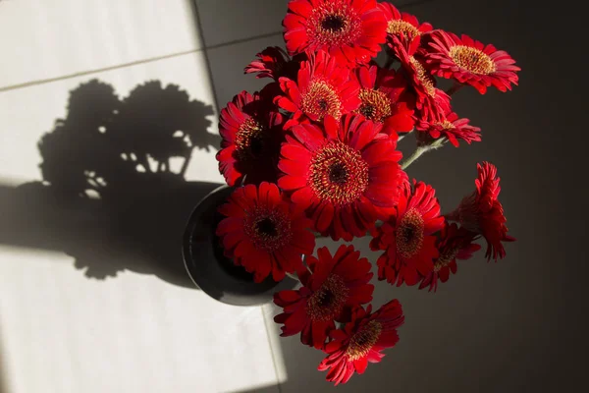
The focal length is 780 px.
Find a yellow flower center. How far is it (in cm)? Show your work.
Pixel: (472, 60)
Opposite edges: (450, 50), (496, 69)
Apparent size = √((496 − 450)² + (69 − 50)²) = 50 px
Real size ≈ 4.1 cm
Depth = focal length × real size ÷ apparent size = 780 × 4.1 ÷ 50 = 64.0 cm
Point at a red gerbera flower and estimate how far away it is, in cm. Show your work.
Pixel: (341, 174)
Opposite edges: (294, 127), (377, 214)
Apparent size = √((377 − 294)² + (214 − 127)²) = 120 px
Real size ≈ 9.3 cm
Depth = focal length × real size ÷ apparent size = 780 × 9.3 ÷ 120 = 60.5 cm
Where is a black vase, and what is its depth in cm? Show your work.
Pixel: (217, 263)
Opposite edges: (191, 213), (251, 305)
Apparent size = √((251 − 191)² + (305 − 213)²) = 110 px
Real size ≈ 11.6 cm
Depth = focal length × real size ÷ apparent size = 780 × 11.6 ÷ 110 = 82.3 cm
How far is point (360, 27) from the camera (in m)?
0.629
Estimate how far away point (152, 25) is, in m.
0.987
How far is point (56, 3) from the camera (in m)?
0.974
